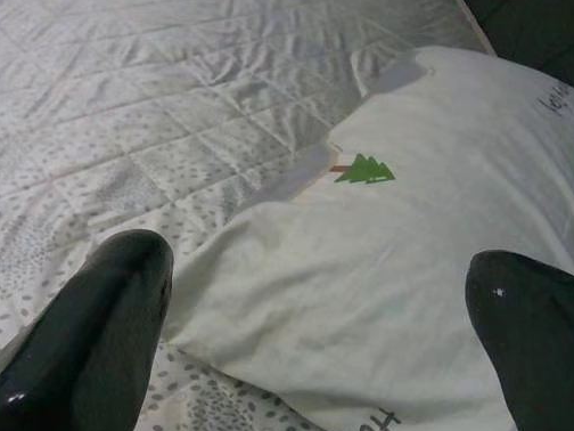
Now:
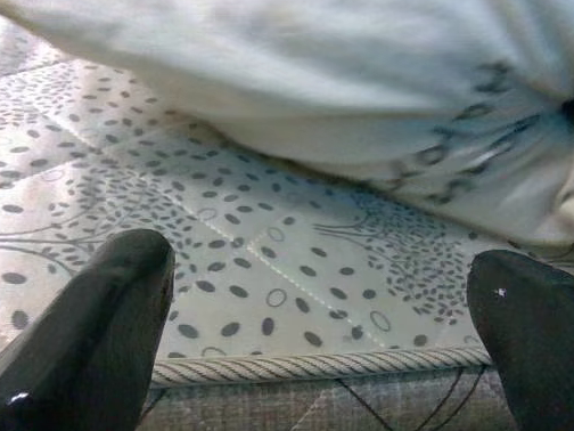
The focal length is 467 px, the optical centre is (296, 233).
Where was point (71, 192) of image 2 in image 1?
[189, 414]
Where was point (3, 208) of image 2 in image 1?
[153, 427]
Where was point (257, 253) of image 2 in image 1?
out of view
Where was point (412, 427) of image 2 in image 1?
out of view
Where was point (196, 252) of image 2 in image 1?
out of view
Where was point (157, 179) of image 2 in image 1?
[240, 399]
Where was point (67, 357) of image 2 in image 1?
on the gripper
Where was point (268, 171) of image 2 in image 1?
hidden
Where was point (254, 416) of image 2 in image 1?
out of view
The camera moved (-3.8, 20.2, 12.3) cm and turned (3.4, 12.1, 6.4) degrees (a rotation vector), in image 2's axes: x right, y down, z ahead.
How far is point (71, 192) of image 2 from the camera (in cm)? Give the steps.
In image 1: (189, 414)
Lens distortion: small
Without the rotation = (189, 414) rotated by (-3.4, -12.1, -6.4) degrees = (99, 479)
Disparity in y = 479 - 192 = 287 px
Pixels from centre = 479 - 233 = 246 px
Depth = (focal length * move down - pixels from centre * move ahead) / disparity = (467 * 20.2 - 246 * 12.3) / 287 = (9433.4 - 3025.8) / 287 = 6407.6 / 287 = 22.3 cm
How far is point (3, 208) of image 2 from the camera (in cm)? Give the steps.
In image 1: (153, 427)
Lens distortion: small
Without the rotation = (153, 427) rotated by (-3.4, -12.1, -6.4) degrees = (58, 503)
Disparity in y = 503 - 208 = 295 px
Pixels from centre = 503 - 233 = 270 px
Depth = (focal length * move down - pixels from centre * move ahead) / disparity = (467 * 20.2 - 270 * 12.3) / 295 = (9433.4 - 3321) / 295 = 6112.4 / 295 = 20.7 cm
